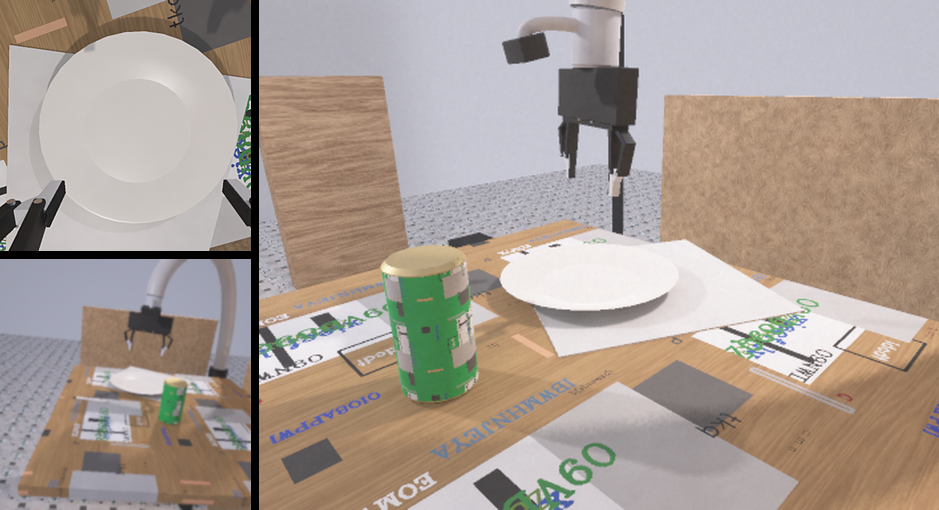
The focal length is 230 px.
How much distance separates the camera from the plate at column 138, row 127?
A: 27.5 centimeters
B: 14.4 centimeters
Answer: A: 27.5 centimeters
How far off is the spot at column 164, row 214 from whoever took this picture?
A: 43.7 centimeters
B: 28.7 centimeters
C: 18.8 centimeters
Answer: B: 28.7 centimeters
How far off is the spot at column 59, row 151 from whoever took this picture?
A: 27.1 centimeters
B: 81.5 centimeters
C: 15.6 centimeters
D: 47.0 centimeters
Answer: A: 27.1 centimeters
